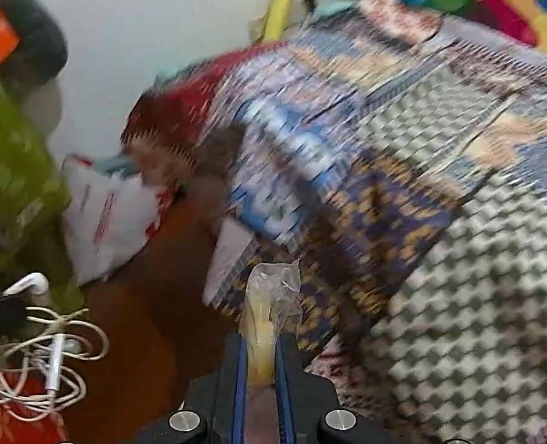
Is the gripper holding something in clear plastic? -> Yes, there is something in clear plastic between the gripper's fingers.
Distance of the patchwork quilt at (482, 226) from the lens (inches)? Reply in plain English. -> Estimated at 11.9 in.
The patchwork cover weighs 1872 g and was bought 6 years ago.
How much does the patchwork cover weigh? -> The patchwork cover weighs 1872 g.
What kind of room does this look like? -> It looks like a bedroom, with a patchwork cover spread over what seems to be a bed beside a brown floor.
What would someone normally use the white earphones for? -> They are normally used for listening to music or other audio.
